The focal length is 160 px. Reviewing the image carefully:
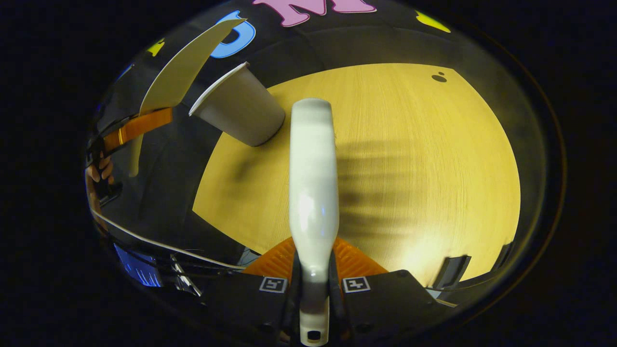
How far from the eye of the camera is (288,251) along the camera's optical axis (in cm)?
11.0

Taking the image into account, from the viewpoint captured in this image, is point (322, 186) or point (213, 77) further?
point (213, 77)

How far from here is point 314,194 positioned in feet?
0.350

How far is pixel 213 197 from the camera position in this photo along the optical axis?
1.578 feet

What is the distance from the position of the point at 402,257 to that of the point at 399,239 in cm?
4.0

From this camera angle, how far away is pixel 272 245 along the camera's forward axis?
0.310 meters

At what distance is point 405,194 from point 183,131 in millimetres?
1058

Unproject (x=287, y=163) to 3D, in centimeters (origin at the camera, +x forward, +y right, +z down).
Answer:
(37.8, -5.6, -3.8)

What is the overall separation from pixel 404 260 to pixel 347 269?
19.3 cm

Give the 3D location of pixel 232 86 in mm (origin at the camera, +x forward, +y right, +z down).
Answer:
(267, -180, -238)

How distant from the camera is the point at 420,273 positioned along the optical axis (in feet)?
0.532

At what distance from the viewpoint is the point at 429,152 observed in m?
0.234

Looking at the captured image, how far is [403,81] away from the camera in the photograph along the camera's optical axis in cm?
31.7

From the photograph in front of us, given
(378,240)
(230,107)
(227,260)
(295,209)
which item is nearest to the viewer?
(295,209)

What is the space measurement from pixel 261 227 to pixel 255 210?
0.053 meters

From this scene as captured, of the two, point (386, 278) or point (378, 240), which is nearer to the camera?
point (386, 278)

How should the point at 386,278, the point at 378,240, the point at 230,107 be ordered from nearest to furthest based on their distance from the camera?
the point at 386,278 < the point at 378,240 < the point at 230,107

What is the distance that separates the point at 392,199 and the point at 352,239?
0.107 metres

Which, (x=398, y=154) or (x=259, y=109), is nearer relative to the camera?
(x=398, y=154)

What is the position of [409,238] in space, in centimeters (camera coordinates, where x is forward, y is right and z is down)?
(20.1, 17.0, 11.8)

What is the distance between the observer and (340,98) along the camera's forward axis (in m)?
0.390

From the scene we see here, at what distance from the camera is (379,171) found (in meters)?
0.271

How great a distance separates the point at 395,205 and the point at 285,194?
23.4 cm
